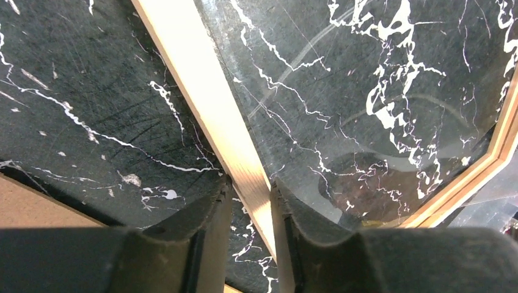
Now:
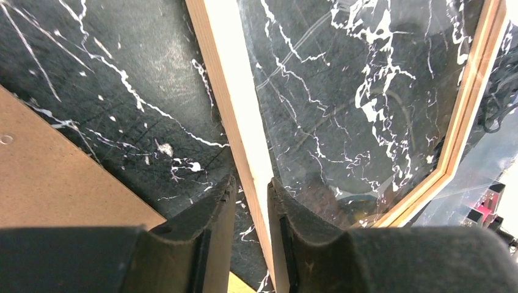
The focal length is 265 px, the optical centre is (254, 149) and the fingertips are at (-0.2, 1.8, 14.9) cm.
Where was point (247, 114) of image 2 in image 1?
[233, 132]
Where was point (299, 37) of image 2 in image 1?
[288, 42]
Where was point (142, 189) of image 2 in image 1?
[109, 221]
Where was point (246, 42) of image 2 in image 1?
[218, 55]
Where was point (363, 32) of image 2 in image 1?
[374, 28]
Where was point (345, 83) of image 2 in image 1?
[352, 89]
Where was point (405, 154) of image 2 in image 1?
[433, 159]
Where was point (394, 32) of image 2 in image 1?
[416, 23]
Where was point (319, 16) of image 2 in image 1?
[312, 14]
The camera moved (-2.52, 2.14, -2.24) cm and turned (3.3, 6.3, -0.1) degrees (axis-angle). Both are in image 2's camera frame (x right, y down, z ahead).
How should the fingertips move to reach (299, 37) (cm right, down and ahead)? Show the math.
Same point in image 1: (288, 42)
Lens distortion: small
Corrected for the turn = (288, 42) rotated by (-3.3, -6.3, 0.1) degrees = (258, 60)
Shift in x = 258 - 299 = -41 px
Pixels from centre = 258 - 254 = 4 px
Depth = (focal length × move right - pixels from centre × move ahead) / shift = (265 × (-2.52) - 4 × (-2.24)) / (-41) = (-667.8 - (-8.96)) / (-41) = -658.84 / (-41) = 16.1 cm
Right of the camera = (x - centre x) × depth / focal length = (299 - 254) × 16.1 / 265 = 2.7 cm
Down from the camera = (y - centre y) × depth / focal length = (37 - 149) × 16.1 / 265 = -6.8 cm
From the fingertips = (right, down, depth) - fingertips = (2.7, -6.8, 16.1) - (-0.2, 1.8, 14.9) = (2.9, -8.6, 1.2) cm
Between the fingers? no
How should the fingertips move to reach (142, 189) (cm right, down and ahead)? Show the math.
Same point in image 1: (109, 221)
Lens distortion: small
Corrected for the turn = (109, 221) rotated by (-3.3, -6.3, 0.1) degrees = (65, 243)
Shift in x = 65 - 142 = -77 px
Pixels from centre = 65 - 254 = -189 px
Depth = (focal length × move right - pixels from centre × move ahead) / shift = (265 × (-2.52) - (-189) × (-2.24)) / (-77) = (-667.8 - 423.36) / (-77) = -1091.16 / (-77) = 14.2 cm
Right of the camera = (x - centre x) × depth / focal length = (142 - 254) × 14.2 / 265 = -6.0 cm
Down from the camera = (y - centre y) × depth / focal length = (189 - 149) × 14.2 / 265 = 2.1 cm
From the fingertips = (right, down, depth) - fingertips = (-6.0, 2.1, 14.2) - (-0.2, 1.8, 14.9) = (-5.8, 0.3, -0.7) cm
Between the fingers? no
